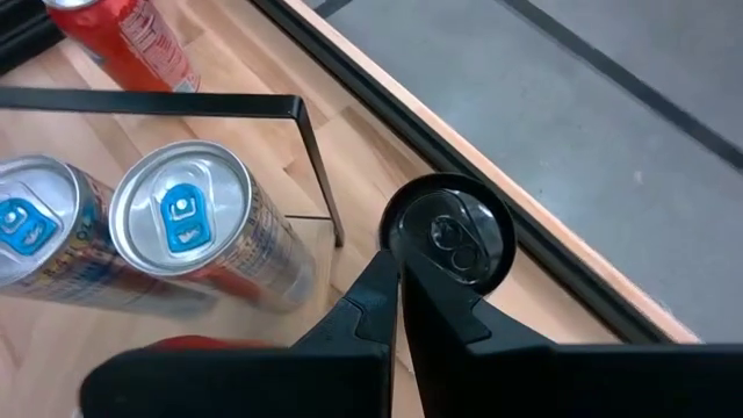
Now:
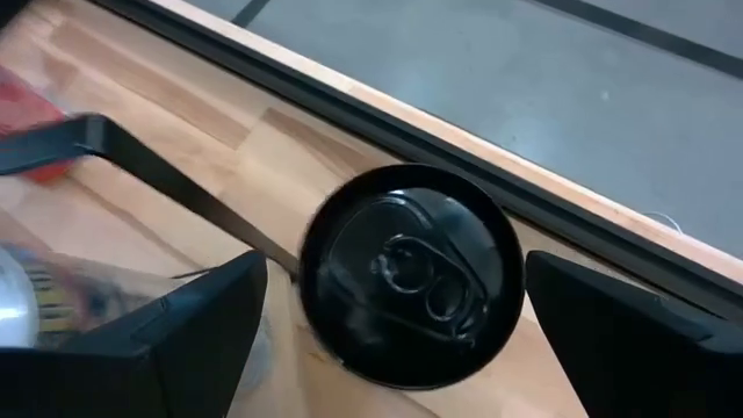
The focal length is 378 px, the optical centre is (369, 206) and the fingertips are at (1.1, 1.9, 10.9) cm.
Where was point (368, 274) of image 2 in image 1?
[421, 232]
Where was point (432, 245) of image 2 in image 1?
[465, 227]
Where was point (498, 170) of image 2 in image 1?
[520, 208]
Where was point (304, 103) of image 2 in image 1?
[379, 111]
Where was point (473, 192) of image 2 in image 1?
[498, 204]
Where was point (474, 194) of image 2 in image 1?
[498, 205]
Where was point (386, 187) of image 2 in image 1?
[443, 185]
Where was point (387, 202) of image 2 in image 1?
[444, 194]
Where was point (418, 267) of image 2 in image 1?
[453, 236]
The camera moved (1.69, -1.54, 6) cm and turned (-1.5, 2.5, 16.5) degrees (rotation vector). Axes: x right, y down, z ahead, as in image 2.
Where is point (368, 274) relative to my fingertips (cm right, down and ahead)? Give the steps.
Same point in image 1: (421, 232)
Lens distortion: small
With the camera's turn undone = (421, 232) rotated by (1.5, -2.5, -16.5) degrees = (408, 209)
Disparity in y = 209 - 274 = -65 px
Pixels from centre = 209 - 206 = 3 px
Depth = (focal length * move down - pixels from centre * move ahead) / disparity = (378 * (-1.54) - 3 * 6) / (-65) = (-582.12 - 18) / (-65) = -600.12 / (-65) = 9.2 cm
Right of the camera = (x - centre x) * depth / focal length = (368 - 369) * 9.2 / 378 = 0.0 cm
Down from the camera = (y - centre y) * depth / focal length = (274 - 206) * 9.2 / 378 = 1.7 cm
Offset = (right, down, depth) - fingertips = (0.0, 1.7, 9.2) - (1.1, 1.9, 10.9) = (-1.1, -0.2, -1.7) cm
Between the fingers? yes
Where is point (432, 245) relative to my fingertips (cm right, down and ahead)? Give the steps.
Same point in image 1: (465, 227)
Lens distortion: small
With the camera's turn undone = (465, 227) rotated by (1.5, -2.5, -16.5) degrees = (448, 192)
Disparity in y = 192 - 245 = -53 px
Pixels from centre = 192 - 206 = -14 px
Depth = (focal length * move down - pixels from centre * move ahead) / disparity = (378 * (-1.54) - (-14) * 6) / (-53) = (-582.12 - (-84)) / (-53) = -498.12 / (-53) = 9.4 cm
Right of the camera = (x - centre x) * depth / focal length = (432 - 369) * 9.4 / 378 = 1.6 cm
Down from the camera = (y - centre y) * depth / focal length = (245 - 206) * 9.4 / 378 = 1.0 cm
Offset = (right, down, depth) - fingertips = (1.6, 1.0, 9.4) - (1.1, 1.9, 10.9) = (0.5, -0.9, -1.5) cm
Between the fingers? maybe
